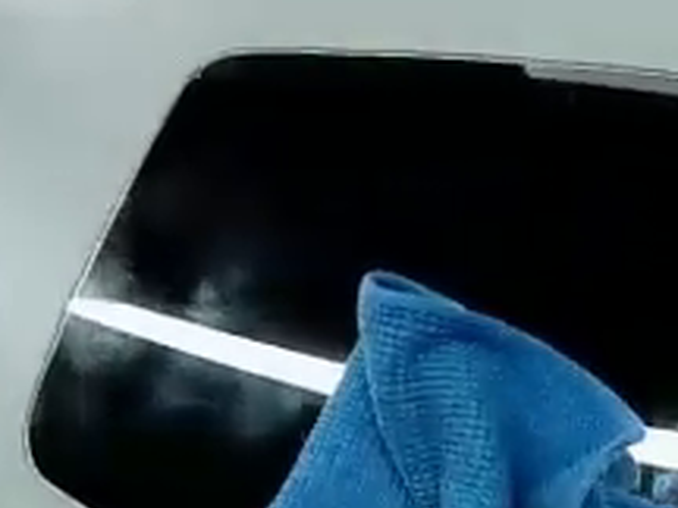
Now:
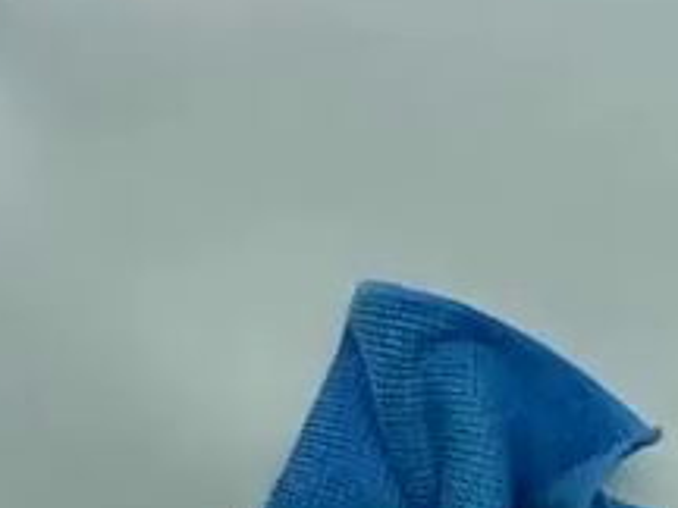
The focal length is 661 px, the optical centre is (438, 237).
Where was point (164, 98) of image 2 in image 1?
out of view
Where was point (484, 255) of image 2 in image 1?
out of view
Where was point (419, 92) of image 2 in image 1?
out of view
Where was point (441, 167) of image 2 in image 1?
out of view
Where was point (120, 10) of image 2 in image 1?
out of view
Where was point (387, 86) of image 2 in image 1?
out of view
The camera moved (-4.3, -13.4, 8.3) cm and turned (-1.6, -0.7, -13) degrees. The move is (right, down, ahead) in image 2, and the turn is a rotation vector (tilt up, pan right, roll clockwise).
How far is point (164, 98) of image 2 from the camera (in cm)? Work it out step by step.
Same point in image 1: out of view, so can't triangulate
Depth by eye ~ 22.2 cm
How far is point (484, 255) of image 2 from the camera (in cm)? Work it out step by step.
Same point in image 1: out of view, so can't triangulate
Depth by eye ~ 17.0 cm
